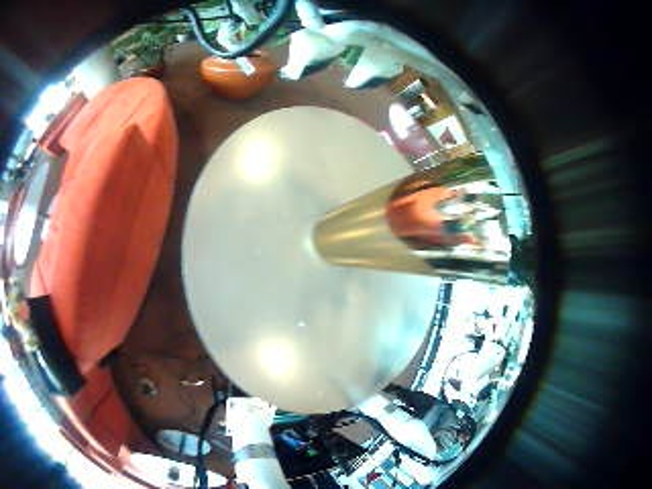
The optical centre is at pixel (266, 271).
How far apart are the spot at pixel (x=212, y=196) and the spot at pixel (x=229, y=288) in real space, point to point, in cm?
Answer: They're about 16.0 cm apart.
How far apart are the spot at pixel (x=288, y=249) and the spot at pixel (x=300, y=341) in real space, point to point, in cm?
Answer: They're about 17.8 cm apart.
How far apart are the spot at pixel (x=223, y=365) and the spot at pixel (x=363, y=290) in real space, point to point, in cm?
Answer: They're about 33.4 cm apart.
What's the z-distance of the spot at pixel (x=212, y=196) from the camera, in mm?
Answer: Roughly 238 mm.
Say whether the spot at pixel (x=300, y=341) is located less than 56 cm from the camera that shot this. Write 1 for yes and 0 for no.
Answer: 1
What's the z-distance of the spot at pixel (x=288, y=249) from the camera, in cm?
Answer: Somewhere near 26.8 cm.
